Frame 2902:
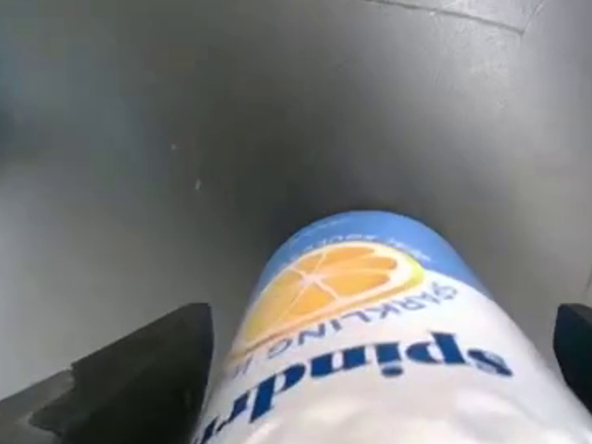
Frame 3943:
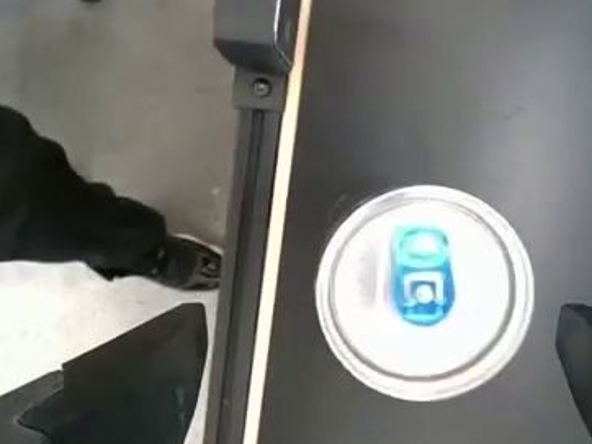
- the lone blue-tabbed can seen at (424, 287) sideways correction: right by 0.5 inches
